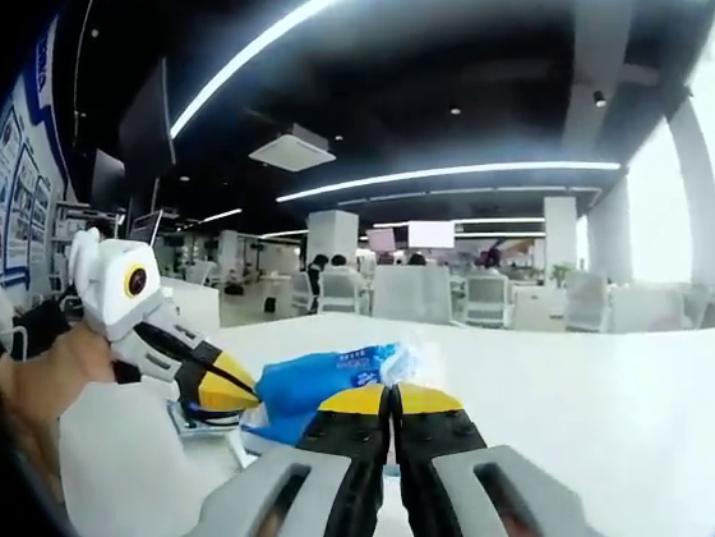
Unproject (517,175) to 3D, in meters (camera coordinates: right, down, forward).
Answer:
(2.833, -1.673, 4.034)

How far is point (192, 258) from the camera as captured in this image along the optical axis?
4.96m

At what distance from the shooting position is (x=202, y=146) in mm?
3295

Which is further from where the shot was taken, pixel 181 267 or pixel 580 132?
pixel 181 267

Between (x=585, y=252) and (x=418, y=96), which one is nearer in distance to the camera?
(x=418, y=96)

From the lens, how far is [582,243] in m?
4.13

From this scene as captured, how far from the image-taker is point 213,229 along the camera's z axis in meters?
5.10

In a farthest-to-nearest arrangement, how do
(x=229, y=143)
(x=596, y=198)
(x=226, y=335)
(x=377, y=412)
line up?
(x=596, y=198) > (x=229, y=143) > (x=226, y=335) > (x=377, y=412)

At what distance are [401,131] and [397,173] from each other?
3.616 ft

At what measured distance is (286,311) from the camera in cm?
467.6

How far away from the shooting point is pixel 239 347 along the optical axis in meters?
0.67

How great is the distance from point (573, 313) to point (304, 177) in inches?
176.94

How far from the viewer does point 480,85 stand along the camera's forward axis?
6.874 ft

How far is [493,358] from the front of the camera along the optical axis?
591 mm

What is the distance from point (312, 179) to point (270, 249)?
5.141 ft

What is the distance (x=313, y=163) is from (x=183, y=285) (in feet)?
8.23

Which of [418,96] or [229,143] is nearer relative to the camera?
[418,96]

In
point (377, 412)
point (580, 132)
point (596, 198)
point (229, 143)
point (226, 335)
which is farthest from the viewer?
point (596, 198)

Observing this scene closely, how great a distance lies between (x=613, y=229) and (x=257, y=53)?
5.47 m

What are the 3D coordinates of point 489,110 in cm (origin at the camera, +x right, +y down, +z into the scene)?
(149.5, -185.9, 249.9)

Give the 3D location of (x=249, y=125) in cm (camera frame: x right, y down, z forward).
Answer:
(-144.9, -181.2, 296.4)

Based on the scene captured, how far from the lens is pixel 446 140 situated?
3293 mm

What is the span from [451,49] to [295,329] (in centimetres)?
246.7
